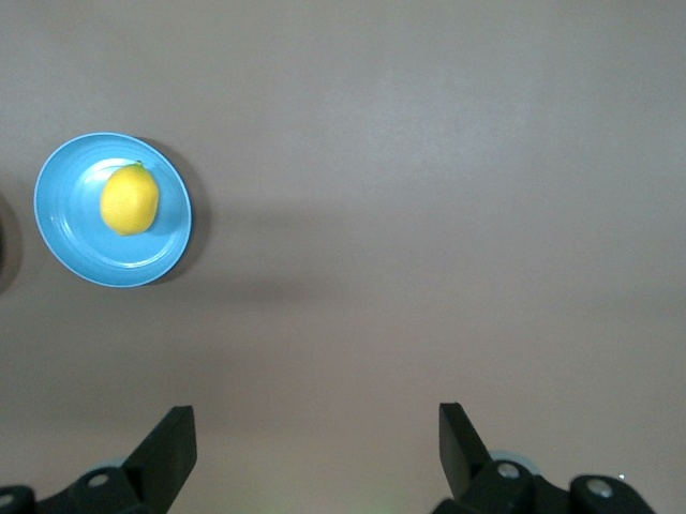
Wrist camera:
[INFO] point x=579, y=102 depth (from camera) (cm): 52
[INFO] point x=566, y=276 ↔ point x=553, y=178 distance (cm): 14
[INFO] far object point x=472, y=495 vs point x=27, y=444: point x=27, y=444
